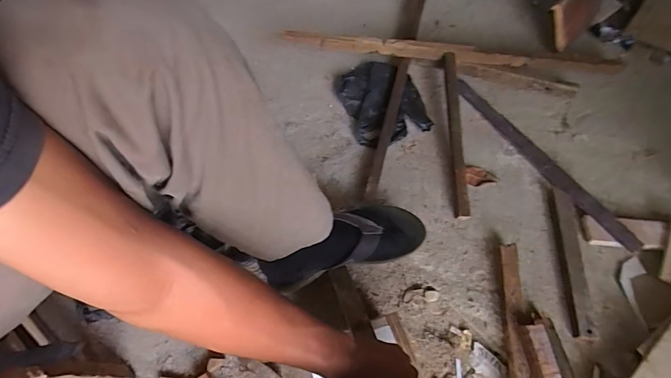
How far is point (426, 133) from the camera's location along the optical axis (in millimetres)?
777

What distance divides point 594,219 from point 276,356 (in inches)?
24.77

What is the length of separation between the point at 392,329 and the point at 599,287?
1.232ft

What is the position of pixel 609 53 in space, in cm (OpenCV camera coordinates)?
(65.5, -32.3, 90.3)

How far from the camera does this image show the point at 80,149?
0.723 ft

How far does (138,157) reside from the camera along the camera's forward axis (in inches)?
8.84

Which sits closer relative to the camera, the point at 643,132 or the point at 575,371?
the point at 575,371

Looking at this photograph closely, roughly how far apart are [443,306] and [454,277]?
5.3 centimetres

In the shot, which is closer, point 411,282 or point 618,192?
point 411,282

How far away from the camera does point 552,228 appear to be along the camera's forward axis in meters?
0.683

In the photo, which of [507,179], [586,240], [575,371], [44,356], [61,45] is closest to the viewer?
[61,45]

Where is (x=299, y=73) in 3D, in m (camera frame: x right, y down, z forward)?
(-0.083, -0.265, 0.868)

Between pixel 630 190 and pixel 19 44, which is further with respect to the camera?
pixel 630 190

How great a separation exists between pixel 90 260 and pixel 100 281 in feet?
0.054

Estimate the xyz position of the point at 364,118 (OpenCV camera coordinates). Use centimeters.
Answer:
(6.0, -14.6, 78.4)

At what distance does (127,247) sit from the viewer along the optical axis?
0.764ft

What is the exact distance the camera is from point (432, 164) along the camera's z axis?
750 millimetres

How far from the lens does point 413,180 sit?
2.397 ft

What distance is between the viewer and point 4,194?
175 mm

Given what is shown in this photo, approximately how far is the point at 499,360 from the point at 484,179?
1.052 ft

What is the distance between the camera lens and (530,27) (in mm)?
963

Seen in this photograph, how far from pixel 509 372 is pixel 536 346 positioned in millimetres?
61

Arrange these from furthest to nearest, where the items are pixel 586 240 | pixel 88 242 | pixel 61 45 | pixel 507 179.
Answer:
pixel 507 179, pixel 586 240, pixel 88 242, pixel 61 45
